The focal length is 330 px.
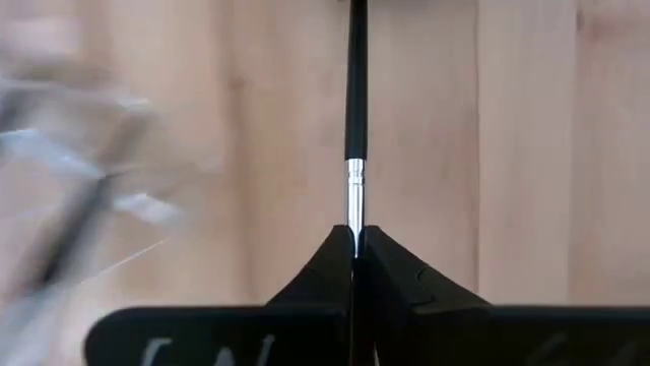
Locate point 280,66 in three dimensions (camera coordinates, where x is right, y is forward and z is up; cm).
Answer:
(-2.6, 18.1, 6.6)

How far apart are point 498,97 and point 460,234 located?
7.6 cm

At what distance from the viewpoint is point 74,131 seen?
198 millimetres

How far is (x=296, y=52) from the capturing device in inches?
7.06

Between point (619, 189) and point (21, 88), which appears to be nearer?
point (619, 189)

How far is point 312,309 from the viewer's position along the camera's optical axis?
0.117 feet

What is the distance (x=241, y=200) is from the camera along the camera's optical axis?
0.192m

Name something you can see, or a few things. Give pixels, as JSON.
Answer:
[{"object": "brush", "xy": [355, 92]}]

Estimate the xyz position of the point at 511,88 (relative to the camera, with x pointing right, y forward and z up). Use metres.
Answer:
(0.096, 0.170, 0.051)

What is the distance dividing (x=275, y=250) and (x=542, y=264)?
15.0cm

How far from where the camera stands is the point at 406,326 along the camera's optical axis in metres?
0.062

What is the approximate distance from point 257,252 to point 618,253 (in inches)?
7.81

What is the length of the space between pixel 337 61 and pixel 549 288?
0.171m

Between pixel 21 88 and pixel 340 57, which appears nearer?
pixel 340 57

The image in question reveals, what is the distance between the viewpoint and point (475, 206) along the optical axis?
179 millimetres

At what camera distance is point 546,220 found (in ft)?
0.577

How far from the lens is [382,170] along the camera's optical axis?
0.597 ft
